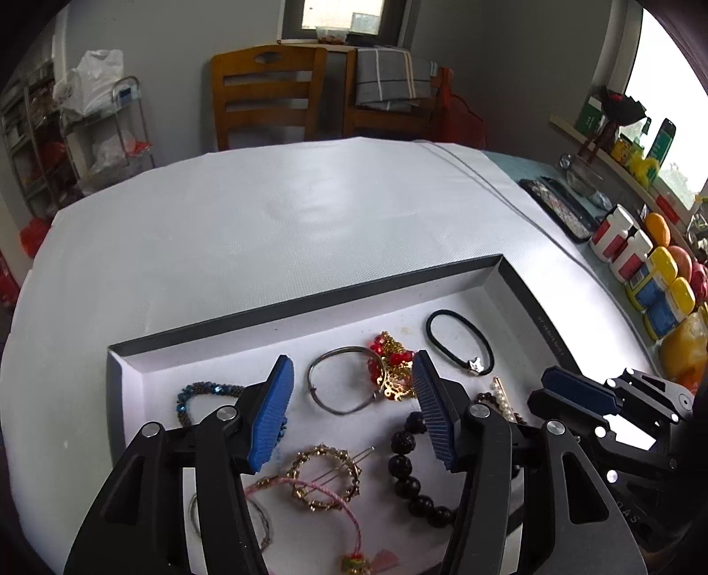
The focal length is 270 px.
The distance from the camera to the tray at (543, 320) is 171 mm.
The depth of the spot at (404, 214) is 279 mm.
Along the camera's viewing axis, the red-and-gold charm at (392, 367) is 158 mm out.
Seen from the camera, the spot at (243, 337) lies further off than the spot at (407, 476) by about 30 mm.
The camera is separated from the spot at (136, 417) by 114 mm.
